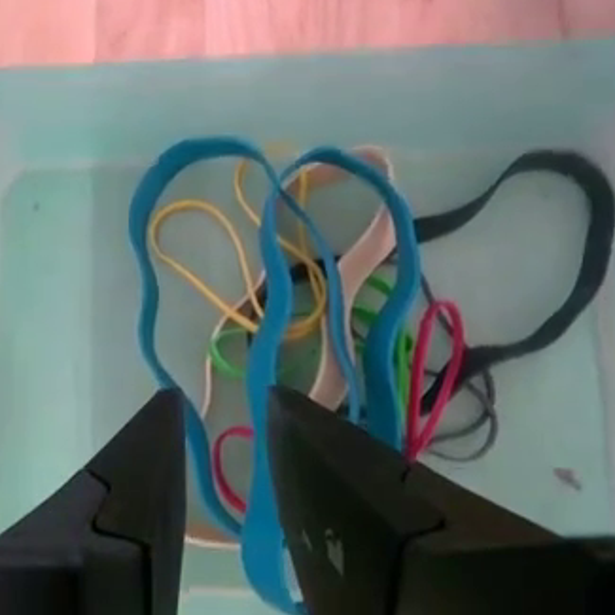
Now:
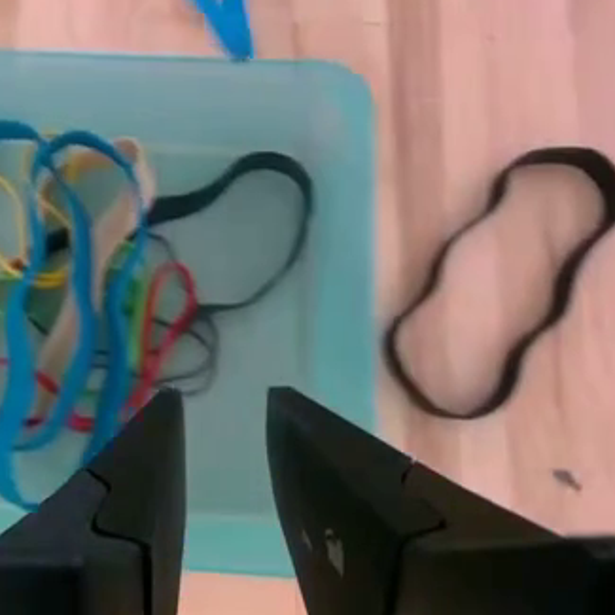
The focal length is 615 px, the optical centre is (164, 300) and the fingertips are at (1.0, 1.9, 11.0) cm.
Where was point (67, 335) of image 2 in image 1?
[323, 396]
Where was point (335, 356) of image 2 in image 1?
out of view
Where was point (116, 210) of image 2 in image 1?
[368, 239]
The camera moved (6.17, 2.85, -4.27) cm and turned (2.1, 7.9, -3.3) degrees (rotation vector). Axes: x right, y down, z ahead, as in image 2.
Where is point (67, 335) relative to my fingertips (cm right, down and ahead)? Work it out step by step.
In image 1: (323, 396)
Lens distortion: small
With the camera's turn undone = (323, 396) rotated by (-2.1, -7.9, 3.3) degrees = (230, 423)
Parallax in x = 230 - 67 = 163 px
Pixels from centre = 230 - 164 = 66 px
Depth = (focal length * move right - pixels from centre * move ahead) / parallax = (615 * 6.17 - 66 * (-4.27)) / 163 = (3794.55 - (-281.82)) / 163 = 4076.37 / 163 = 25.0 cm
Right of the camera = (x - centre x) * depth / focal length = (67 - 164) * 25.0 / 615 = -3.9 cm
Down from the camera = (y - centre y) * depth / focal length = (335 - 300) * 25.0 / 615 = 1.4 cm
Offset = (right, down, depth) - fingertips = (-3.9, 1.4, 25.0) - (1.0, 1.9, 11.0) = (-4.9, -0.5, 14.0) cm
Between the fingers? no
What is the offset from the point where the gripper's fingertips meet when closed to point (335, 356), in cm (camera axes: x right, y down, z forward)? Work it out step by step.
In image 1: out of view, so can't triangulate
Depth by eye ≈ 26.5 cm
Right of the camera = (x - centre x) * depth / focal length = (335 - 164) * 26.5 / 615 = 7.4 cm
Down from the camera = (y - centre y) * depth / focal length = (356 - 300) * 26.5 / 615 = 2.4 cm
Offset = (right, down, depth) - fingertips = (7.4, 2.4, 26.5) - (1.0, 1.9, 11.0) = (6.4, 0.5, 15.5) cm
Between the fingers? no
